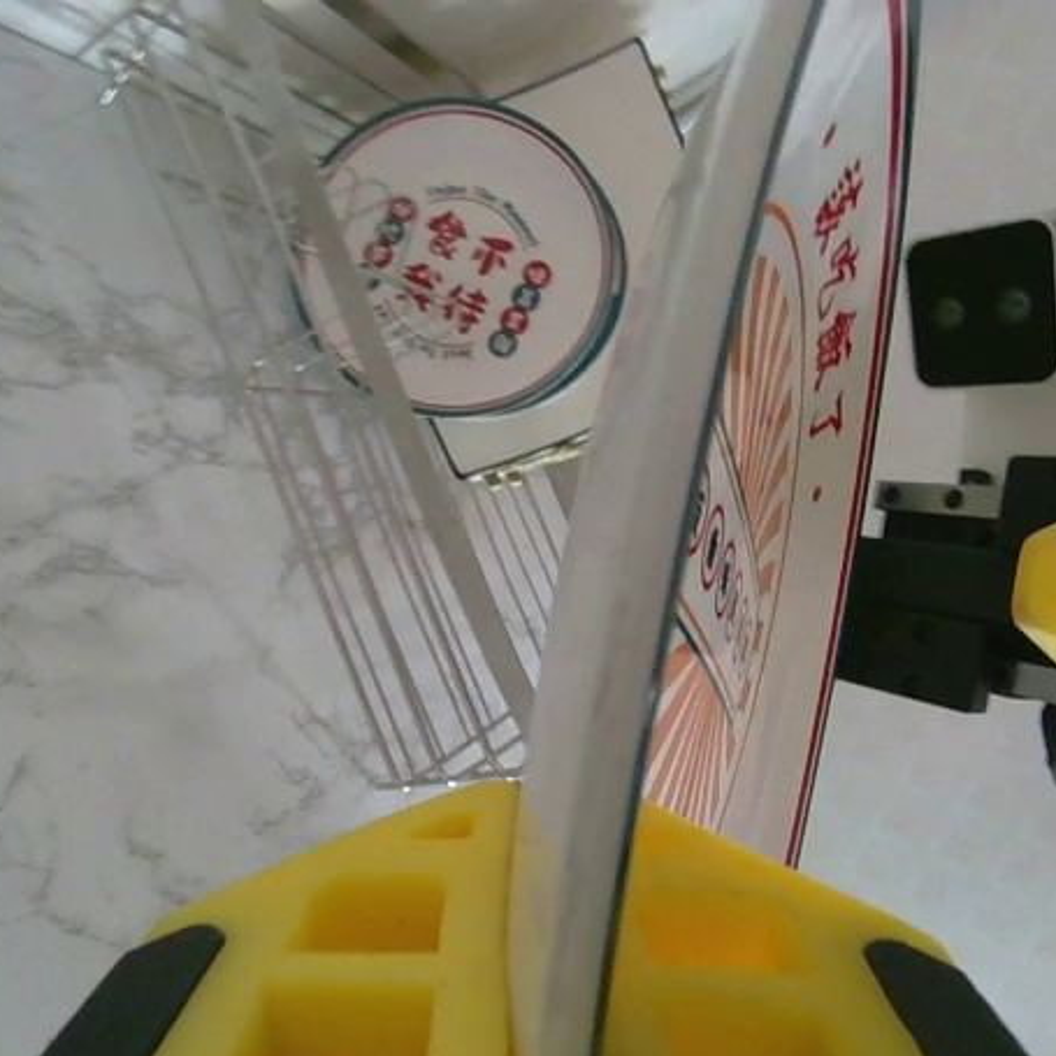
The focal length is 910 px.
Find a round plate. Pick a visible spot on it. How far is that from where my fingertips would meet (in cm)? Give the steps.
Where the fingertips would meet: pixel (546, 836), depth ≈ 9.5 cm
Round plate: pixel (486, 237), depth ≈ 51.5 cm
Forward = object depth - fingertip depth = 51.5 - 9.5 = 42.0 cm
Right of the fingertips ≈ -3.0 cm
Down from the fingertips ≈ -20.9 cm
Distance = √(forward² + right² + down²) = √(42.0² + (-3.0)² + (-20.9)²) = 47.0 cm
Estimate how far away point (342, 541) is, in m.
0.478
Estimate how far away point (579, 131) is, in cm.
56.0
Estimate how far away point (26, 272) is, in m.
0.357
